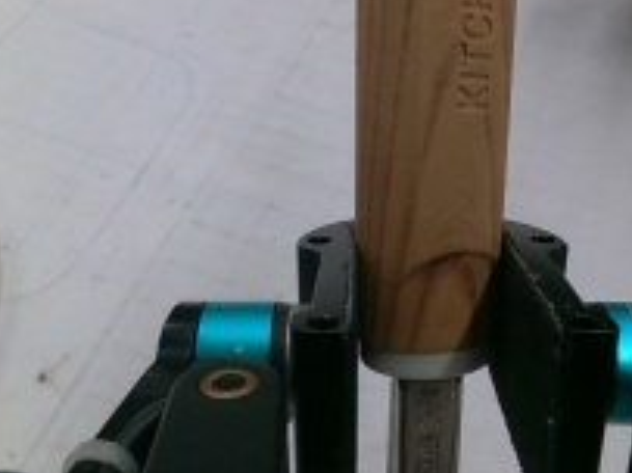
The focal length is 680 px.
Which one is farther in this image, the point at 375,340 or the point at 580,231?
the point at 580,231

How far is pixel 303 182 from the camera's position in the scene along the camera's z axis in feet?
0.964

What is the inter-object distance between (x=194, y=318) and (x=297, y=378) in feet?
0.047

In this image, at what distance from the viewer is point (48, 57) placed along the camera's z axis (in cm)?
32.8

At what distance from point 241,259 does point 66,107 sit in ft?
0.371

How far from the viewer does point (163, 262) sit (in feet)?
0.879

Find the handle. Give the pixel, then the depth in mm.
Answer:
(428, 110), 80 mm

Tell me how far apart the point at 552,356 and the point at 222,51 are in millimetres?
297

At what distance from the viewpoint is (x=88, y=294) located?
259mm

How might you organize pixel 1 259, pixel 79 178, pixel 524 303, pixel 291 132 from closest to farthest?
1. pixel 524 303
2. pixel 1 259
3. pixel 79 178
4. pixel 291 132

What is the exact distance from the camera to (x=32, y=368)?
0.242m

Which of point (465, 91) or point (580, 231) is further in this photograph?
point (580, 231)

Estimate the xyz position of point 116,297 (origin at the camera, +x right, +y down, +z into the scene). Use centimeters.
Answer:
(-7.4, 2.3, 25.8)

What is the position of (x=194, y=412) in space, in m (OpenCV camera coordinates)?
(-0.011, 0.016, 0.063)

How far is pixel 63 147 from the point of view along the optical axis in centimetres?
29.8

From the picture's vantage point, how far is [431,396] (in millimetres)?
85

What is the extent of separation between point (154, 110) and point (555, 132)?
7.40 inches

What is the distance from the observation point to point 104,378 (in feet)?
0.790
